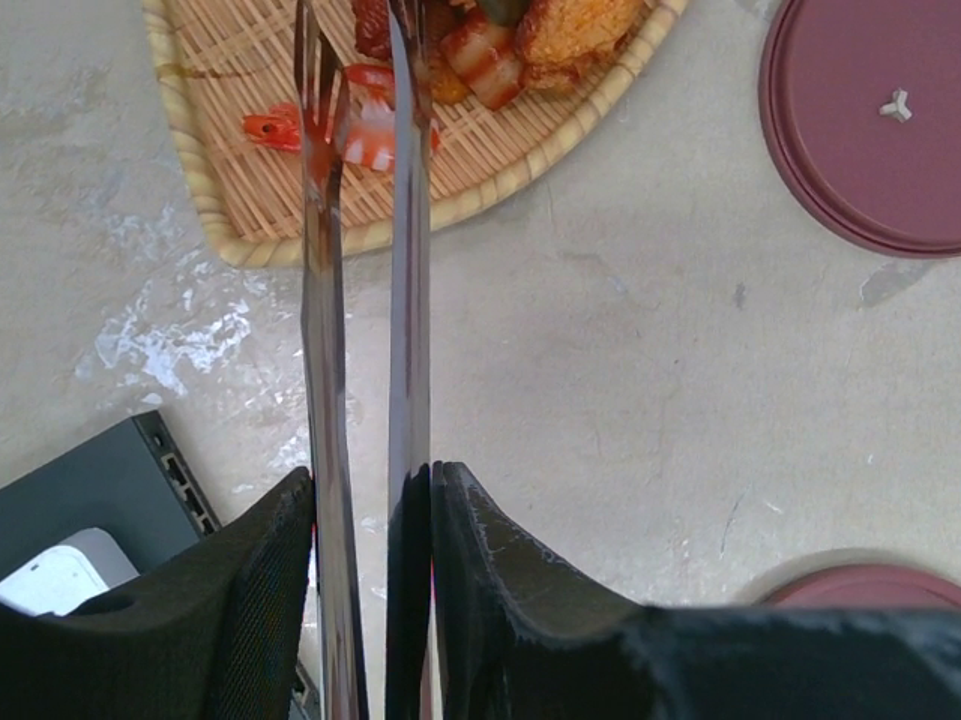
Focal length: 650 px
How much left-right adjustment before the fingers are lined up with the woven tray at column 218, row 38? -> 0.070 metres left, more or less.
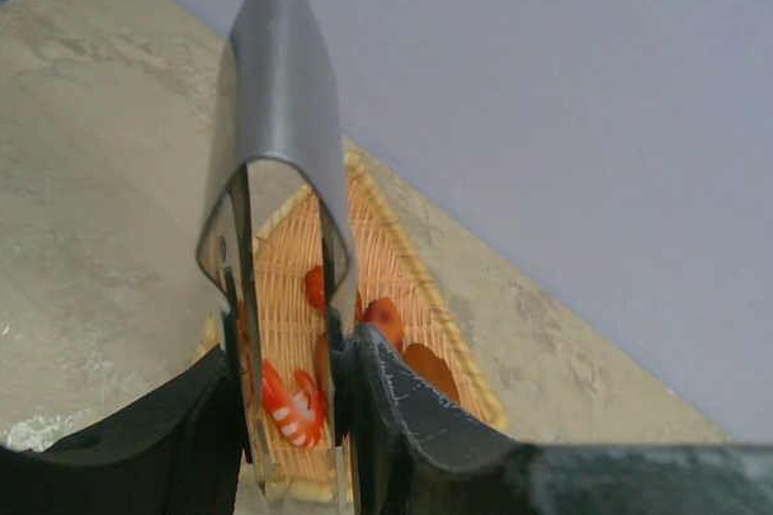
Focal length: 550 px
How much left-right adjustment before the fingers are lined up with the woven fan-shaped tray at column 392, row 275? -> 0.051 metres right, more or less.
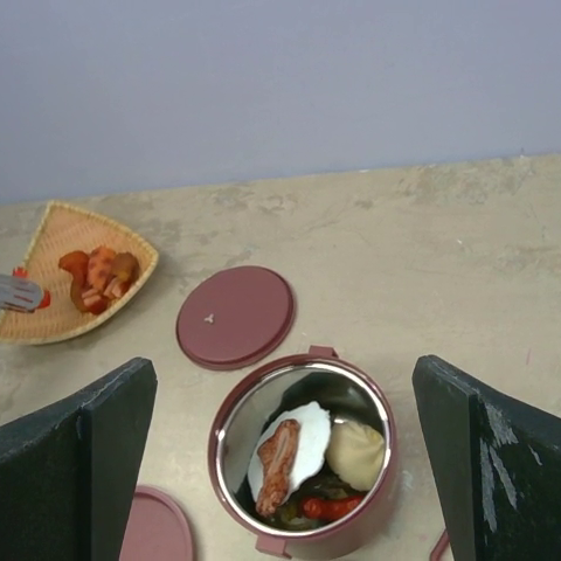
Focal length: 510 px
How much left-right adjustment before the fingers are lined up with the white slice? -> 0.022 metres right, more or less.
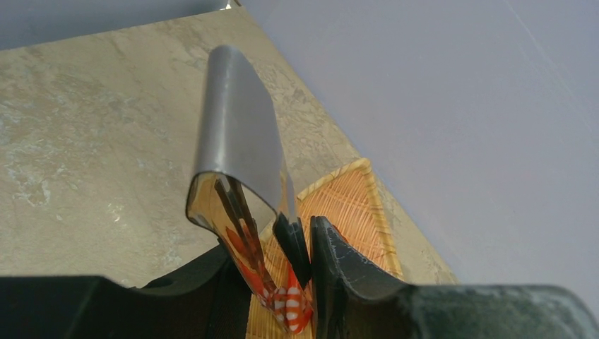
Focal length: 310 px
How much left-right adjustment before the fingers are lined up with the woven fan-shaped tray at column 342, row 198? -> 0.050 metres right, more or less.
